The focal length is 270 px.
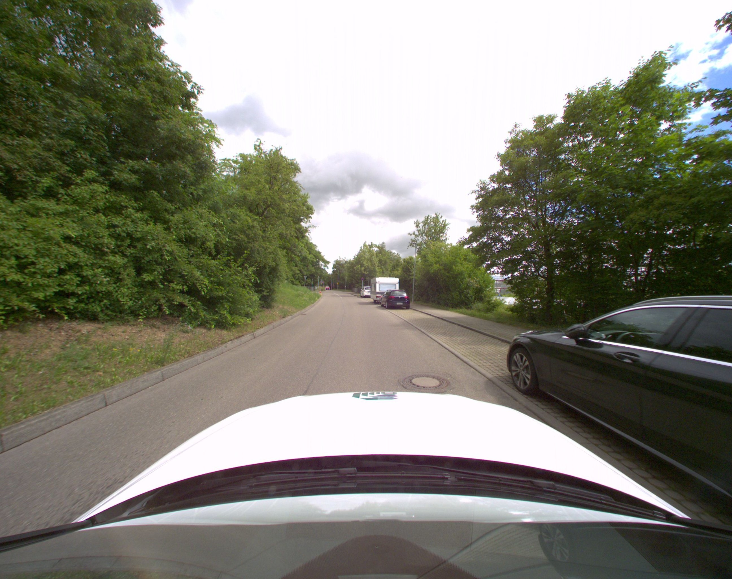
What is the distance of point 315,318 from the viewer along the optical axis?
14354 millimetres

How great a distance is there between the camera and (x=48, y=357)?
166 inches

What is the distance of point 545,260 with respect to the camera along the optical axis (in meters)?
9.73

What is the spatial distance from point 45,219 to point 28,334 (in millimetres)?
1951

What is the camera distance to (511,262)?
37.4ft

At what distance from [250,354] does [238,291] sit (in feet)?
9.26

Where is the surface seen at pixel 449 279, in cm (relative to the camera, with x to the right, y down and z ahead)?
(575, -59, 2003)

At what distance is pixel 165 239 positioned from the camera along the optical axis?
659cm

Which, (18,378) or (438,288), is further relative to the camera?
(438,288)

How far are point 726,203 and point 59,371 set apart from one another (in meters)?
11.6

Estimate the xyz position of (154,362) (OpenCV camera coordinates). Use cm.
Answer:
(-400, 135, 506)

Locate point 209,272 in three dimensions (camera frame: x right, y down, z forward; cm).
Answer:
(-495, -47, 841)

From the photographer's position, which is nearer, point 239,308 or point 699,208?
point 699,208

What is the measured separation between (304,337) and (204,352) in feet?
10.3

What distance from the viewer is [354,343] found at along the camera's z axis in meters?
7.87

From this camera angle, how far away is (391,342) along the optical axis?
7.83 m

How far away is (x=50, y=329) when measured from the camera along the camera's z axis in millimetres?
4721

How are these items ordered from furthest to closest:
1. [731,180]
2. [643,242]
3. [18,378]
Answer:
1. [643,242]
2. [731,180]
3. [18,378]

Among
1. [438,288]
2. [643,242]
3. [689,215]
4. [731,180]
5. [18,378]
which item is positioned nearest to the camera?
[18,378]

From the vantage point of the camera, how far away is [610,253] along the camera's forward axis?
805cm

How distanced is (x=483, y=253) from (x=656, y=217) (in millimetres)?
6199

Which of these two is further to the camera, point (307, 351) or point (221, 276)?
point (221, 276)

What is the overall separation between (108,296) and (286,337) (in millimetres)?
4366
